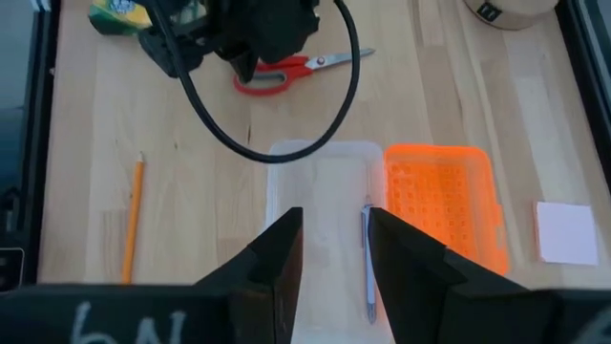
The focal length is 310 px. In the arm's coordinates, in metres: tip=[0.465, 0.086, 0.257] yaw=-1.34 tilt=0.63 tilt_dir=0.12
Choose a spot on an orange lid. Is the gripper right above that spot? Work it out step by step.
Orange lid: at (441, 205)
Spot straight below the gripper: (295, 248)
Offset right in the picture ≈ 0.183 m
Offset up in the picture ≈ 0.053 m
Picture right, in the arm's axes = (cos(yaw), sin(yaw)) = (cos(-1.34), sin(-1.34)) = (0.229, -0.973)
Picture up, in the arm's axes = (-sin(yaw), cos(yaw)) = (0.973, 0.229)
Move = offset right × picture right + offset up × picture up = 0.183 × (0.229, -0.973) + 0.053 × (0.973, 0.229) = (0.093, -0.166) m
Goal = tip + move = (0.465, 0.086) + (0.093, -0.166) = (0.558, -0.080) m
Distance to move = √(0.093² + (-0.166)²) = 0.190 m
Lined up (within 0.02 m)? 0.190 ≥ 0.02, so no
